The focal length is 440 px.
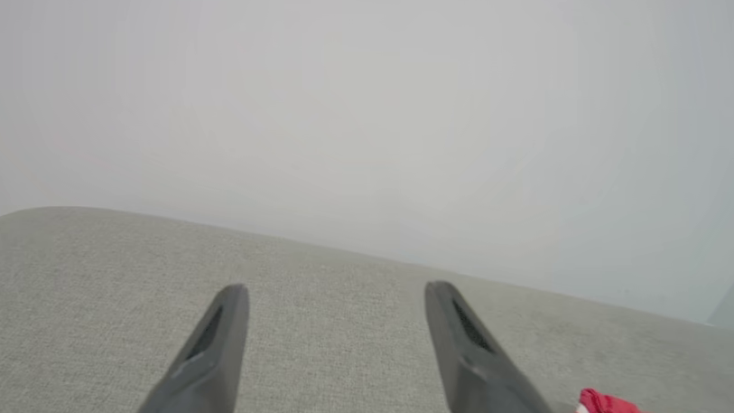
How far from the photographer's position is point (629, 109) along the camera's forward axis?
24.16 inches

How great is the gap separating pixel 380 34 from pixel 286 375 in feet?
1.358

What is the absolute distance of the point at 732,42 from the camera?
586 millimetres

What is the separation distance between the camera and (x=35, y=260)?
1.131ft

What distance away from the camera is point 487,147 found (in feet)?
2.030

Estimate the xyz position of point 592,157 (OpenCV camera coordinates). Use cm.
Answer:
(31.8, -6.9, 64.0)

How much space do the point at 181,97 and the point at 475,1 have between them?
37.4cm

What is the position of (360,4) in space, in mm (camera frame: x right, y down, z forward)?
(-7, -234, 520)

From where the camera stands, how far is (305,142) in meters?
0.590

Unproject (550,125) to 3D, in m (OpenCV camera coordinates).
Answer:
(0.247, -0.110, 0.613)

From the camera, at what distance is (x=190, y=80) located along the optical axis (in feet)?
1.775

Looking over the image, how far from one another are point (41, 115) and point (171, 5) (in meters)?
0.226

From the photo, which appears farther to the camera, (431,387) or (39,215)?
(39,215)

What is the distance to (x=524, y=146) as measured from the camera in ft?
2.048

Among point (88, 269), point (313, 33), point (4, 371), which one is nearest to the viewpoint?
point (4, 371)

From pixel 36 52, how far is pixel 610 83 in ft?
2.364

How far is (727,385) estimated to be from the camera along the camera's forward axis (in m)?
0.346

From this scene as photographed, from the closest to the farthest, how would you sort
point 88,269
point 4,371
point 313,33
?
point 4,371
point 88,269
point 313,33

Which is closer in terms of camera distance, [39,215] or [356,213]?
[39,215]

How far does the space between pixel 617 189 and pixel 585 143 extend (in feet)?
0.324

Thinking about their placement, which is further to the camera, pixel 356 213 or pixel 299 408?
pixel 356 213

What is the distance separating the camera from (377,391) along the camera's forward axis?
0.923 ft

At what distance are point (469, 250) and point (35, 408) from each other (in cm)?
57.8
